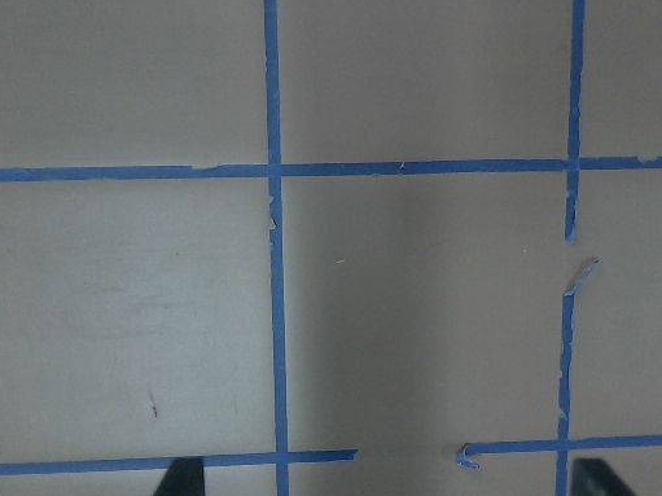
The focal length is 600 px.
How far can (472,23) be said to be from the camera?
467mm

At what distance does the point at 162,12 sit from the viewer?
45.5 centimetres

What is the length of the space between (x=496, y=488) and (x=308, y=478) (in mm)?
163

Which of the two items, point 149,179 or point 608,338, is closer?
point 149,179

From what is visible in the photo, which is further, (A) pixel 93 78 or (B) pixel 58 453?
(B) pixel 58 453

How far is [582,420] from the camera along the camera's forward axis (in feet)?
1.677

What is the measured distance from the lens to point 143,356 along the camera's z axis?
1.596 feet

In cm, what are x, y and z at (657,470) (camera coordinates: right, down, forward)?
(28.7, 19.6, 52.1)

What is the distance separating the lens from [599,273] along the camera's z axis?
0.496m

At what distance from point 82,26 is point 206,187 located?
14.9 cm

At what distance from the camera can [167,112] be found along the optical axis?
0.463m

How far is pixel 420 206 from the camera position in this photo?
483mm

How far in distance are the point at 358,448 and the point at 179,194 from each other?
256 mm

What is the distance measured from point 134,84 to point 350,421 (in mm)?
319

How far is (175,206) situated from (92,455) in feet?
0.715

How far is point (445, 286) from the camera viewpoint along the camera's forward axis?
49.2 centimetres

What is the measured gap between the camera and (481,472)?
20.17 inches

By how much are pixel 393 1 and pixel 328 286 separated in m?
0.227

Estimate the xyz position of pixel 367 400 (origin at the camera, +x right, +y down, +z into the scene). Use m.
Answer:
(0.030, 0.128, 0.500)

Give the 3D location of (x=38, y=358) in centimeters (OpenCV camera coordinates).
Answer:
(-23.5, 8.8, 48.2)
